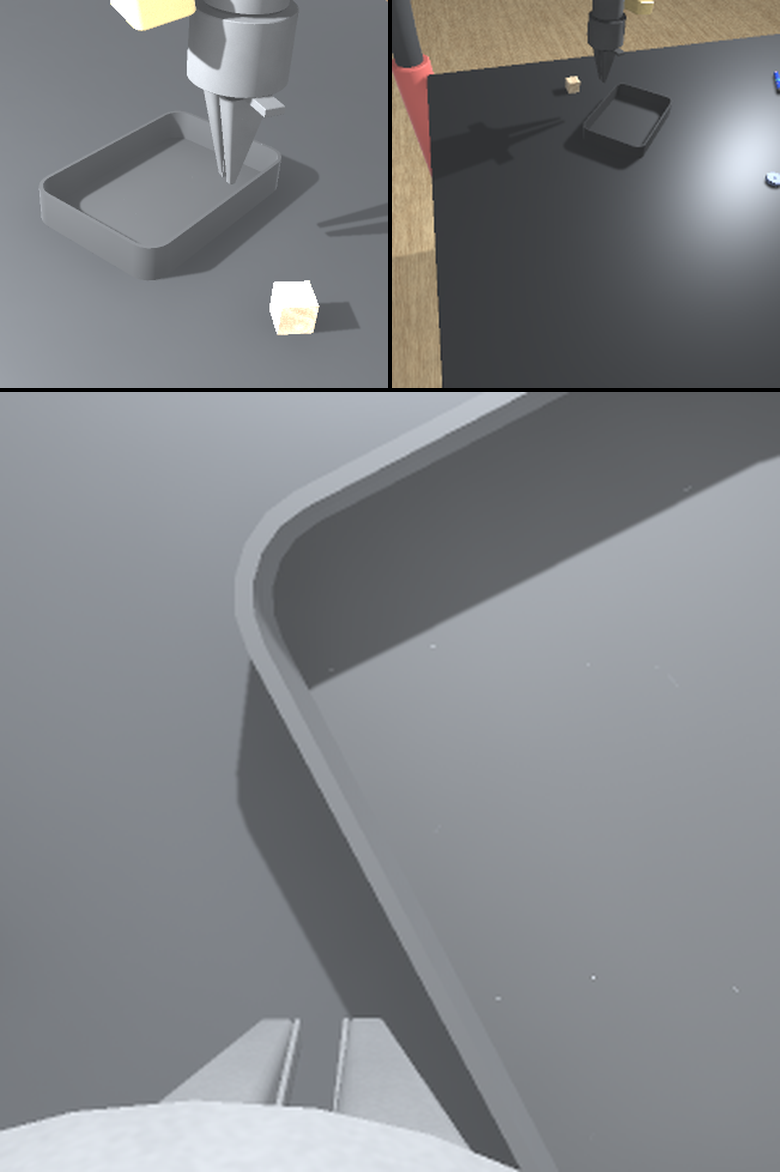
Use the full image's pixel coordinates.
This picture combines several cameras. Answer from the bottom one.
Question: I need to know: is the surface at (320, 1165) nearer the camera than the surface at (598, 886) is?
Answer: Yep.

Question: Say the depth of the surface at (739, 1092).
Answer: 210 mm.

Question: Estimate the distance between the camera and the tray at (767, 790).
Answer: 198 mm.

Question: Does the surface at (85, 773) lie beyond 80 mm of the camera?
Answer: Yep.

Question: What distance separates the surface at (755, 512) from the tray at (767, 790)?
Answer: 54 mm.

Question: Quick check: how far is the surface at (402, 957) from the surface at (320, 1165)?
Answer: 164 mm.

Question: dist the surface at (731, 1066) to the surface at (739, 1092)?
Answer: 6 mm.

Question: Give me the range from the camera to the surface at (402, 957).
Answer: 208 mm.

